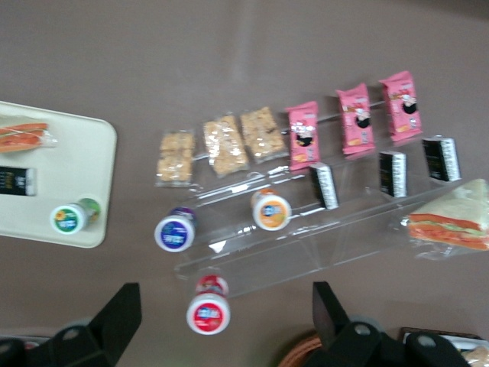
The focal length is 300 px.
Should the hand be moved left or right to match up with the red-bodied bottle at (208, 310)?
left

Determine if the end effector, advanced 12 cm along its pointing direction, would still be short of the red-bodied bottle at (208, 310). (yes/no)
yes

